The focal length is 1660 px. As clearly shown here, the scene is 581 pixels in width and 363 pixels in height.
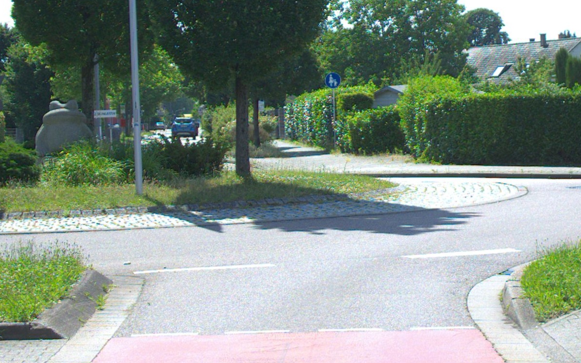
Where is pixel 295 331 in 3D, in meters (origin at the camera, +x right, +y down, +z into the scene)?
(0.04, 1.14, 12.72)

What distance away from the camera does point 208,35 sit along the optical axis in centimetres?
2905

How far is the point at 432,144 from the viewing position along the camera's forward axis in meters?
51.9

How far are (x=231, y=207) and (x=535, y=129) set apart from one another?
70.6 ft

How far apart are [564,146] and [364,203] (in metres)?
20.1

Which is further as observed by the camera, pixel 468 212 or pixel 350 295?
pixel 468 212

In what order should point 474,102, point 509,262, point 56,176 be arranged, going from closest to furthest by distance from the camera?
point 509,262, point 56,176, point 474,102

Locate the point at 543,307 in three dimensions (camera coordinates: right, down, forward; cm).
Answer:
(204, 101, 1332)

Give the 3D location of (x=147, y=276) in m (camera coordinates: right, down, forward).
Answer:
(-1.49, 0.98, 17.38)

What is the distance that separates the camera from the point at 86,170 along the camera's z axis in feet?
94.0

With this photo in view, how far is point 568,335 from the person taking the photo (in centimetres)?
1226

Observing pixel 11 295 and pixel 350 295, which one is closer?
pixel 11 295

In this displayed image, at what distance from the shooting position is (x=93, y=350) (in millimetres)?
11965

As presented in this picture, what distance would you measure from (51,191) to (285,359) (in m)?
15.9

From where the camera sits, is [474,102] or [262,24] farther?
[474,102]

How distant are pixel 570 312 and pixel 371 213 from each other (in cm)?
1140

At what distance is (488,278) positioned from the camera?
16673mm

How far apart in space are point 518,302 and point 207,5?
15.2m

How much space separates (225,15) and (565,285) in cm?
1475

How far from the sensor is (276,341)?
12200 millimetres

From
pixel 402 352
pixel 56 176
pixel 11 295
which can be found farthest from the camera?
pixel 56 176

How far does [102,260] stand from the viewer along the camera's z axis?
1891cm

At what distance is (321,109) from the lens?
74160 mm
